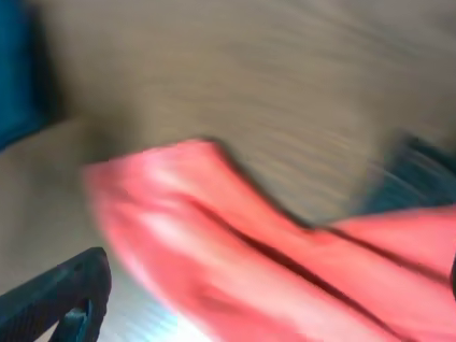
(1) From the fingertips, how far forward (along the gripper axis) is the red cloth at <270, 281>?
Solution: 174 millimetres
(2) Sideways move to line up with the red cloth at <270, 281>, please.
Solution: 8 millimetres left
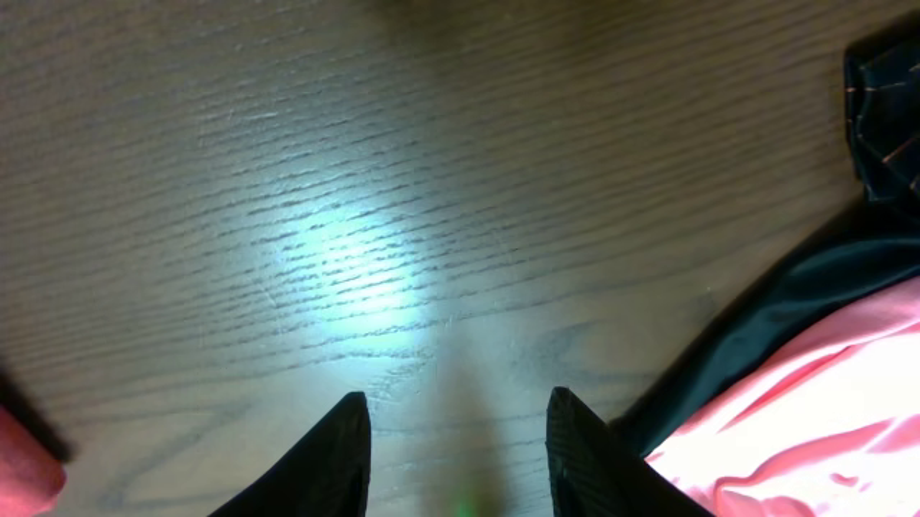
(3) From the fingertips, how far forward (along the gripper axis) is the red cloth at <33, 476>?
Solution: 75 millimetres
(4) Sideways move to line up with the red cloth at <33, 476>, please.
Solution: 190 millimetres left
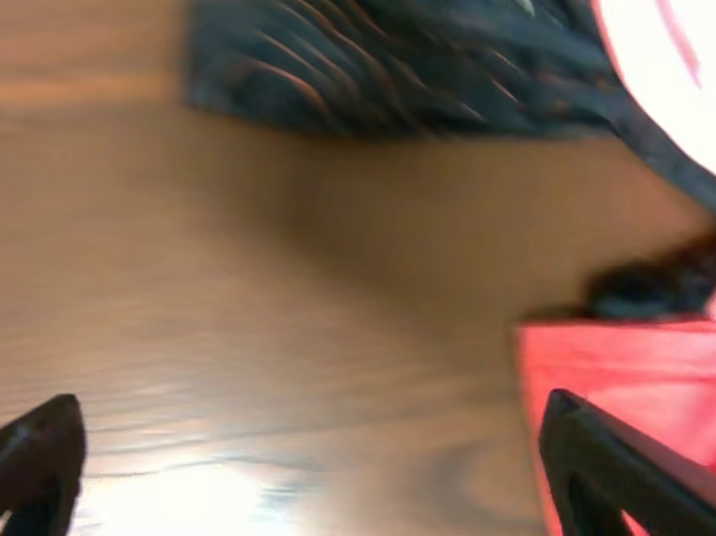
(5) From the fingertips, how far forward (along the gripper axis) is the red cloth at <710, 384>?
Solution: 117 millimetres
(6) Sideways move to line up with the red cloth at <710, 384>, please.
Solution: 182 millimetres right
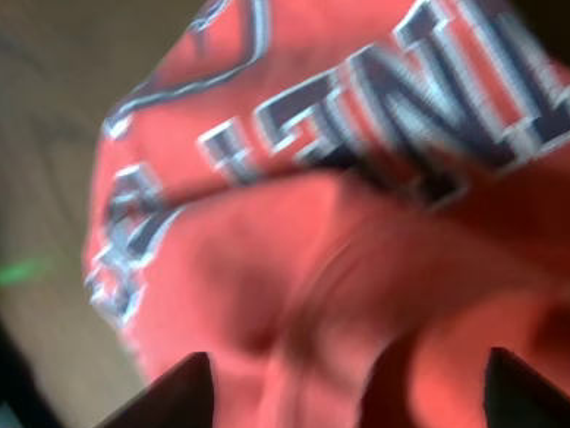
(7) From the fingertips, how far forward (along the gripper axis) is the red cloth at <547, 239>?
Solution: 19 millimetres
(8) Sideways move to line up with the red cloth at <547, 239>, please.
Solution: 43 millimetres right
